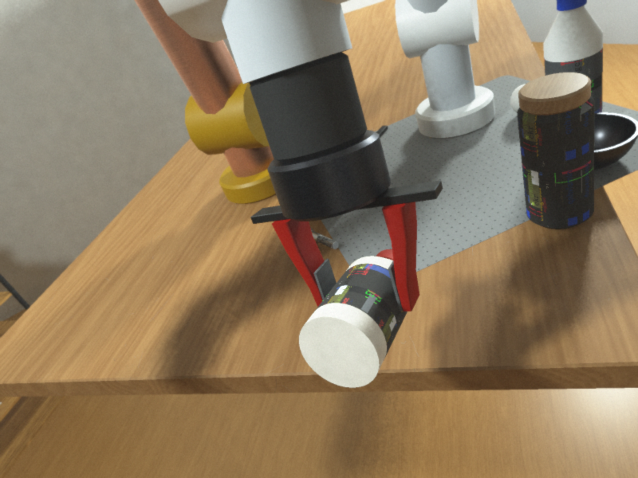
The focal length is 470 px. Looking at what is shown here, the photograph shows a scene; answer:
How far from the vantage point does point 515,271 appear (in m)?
0.435

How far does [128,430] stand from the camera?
5.638 ft

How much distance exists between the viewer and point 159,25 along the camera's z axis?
23.28 inches

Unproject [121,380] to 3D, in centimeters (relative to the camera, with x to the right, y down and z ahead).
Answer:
(-21.0, 15.1, 49.5)

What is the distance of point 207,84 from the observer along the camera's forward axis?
25.20 inches

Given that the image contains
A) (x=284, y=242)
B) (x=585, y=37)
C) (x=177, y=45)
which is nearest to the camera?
(x=284, y=242)

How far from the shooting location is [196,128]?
0.693 m

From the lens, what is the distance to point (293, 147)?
26.6cm

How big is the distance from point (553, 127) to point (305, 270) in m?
0.249

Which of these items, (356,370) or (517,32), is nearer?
(356,370)

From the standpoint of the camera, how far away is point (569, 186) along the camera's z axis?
0.425 m

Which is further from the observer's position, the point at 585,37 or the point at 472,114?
the point at 472,114

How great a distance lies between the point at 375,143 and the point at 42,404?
2.232 meters

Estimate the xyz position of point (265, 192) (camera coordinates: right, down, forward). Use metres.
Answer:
(-0.082, -0.072, 0.716)

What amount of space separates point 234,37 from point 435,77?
479mm

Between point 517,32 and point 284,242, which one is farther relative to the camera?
point 517,32

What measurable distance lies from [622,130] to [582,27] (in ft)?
0.406

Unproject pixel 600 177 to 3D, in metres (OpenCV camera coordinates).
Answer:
(0.306, -0.067, 0.504)

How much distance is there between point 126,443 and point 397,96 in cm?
152.7

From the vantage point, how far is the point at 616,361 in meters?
0.334

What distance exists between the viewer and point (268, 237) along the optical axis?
630 mm

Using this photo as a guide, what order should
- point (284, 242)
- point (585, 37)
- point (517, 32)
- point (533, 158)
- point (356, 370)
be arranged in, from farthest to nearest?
point (517, 32) > point (585, 37) > point (533, 158) > point (284, 242) > point (356, 370)

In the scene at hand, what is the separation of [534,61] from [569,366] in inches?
25.84
